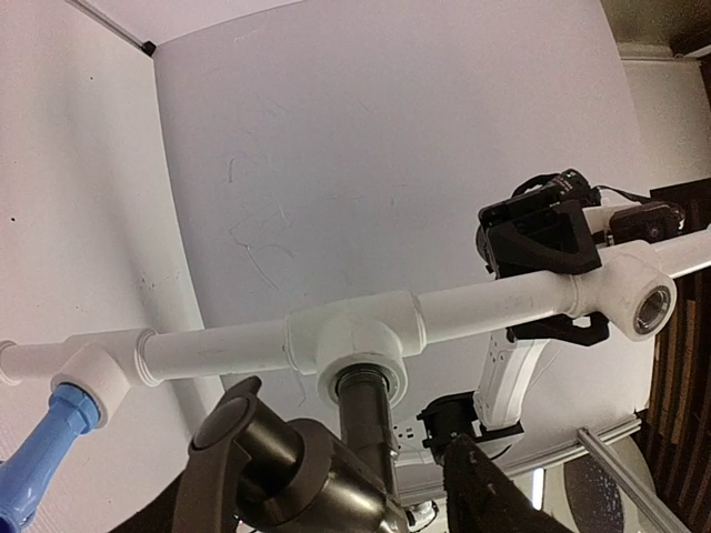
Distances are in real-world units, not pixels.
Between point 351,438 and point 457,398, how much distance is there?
1.478 ft

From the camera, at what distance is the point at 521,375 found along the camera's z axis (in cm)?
40.8

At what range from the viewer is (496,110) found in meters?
0.63

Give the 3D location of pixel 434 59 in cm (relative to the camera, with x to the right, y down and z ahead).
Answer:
(16.3, -36.9, 61.7)

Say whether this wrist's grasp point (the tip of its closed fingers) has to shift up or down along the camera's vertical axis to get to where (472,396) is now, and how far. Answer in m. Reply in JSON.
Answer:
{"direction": "down", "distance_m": 0.150}

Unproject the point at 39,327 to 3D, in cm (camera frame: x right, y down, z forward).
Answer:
(-29.1, 6.4, 27.3)

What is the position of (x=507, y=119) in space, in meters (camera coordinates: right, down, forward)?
(0.299, -0.262, 0.628)

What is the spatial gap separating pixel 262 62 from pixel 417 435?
0.68 m

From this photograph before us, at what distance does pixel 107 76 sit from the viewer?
437mm

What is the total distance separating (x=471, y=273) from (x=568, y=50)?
1.682 feet

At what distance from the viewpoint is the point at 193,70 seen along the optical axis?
62.4 centimetres

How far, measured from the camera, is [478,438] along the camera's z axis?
1.535 feet

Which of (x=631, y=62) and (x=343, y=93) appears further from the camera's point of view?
(x=631, y=62)

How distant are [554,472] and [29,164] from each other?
172.39 inches

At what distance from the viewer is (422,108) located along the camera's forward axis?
0.63 m

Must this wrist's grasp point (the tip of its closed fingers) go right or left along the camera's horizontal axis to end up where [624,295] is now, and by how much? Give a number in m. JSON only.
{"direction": "right", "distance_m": 0.134}

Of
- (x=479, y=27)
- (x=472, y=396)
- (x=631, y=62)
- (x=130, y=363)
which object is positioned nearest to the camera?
(x=130, y=363)

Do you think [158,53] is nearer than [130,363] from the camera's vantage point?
No

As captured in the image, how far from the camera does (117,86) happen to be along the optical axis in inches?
18.34

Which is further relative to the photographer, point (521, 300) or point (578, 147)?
point (578, 147)

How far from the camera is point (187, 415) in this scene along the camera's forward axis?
510 mm

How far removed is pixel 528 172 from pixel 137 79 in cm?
72.3

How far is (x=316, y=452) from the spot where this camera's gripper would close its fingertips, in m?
0.01

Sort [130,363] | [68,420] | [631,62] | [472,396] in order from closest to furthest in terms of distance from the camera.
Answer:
[68,420] < [130,363] < [472,396] < [631,62]

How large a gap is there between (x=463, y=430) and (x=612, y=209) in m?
0.38

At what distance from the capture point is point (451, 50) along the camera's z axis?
0.61 meters

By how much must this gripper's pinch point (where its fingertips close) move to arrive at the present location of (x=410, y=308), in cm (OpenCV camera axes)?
(2.9, -3.0, 7.6)
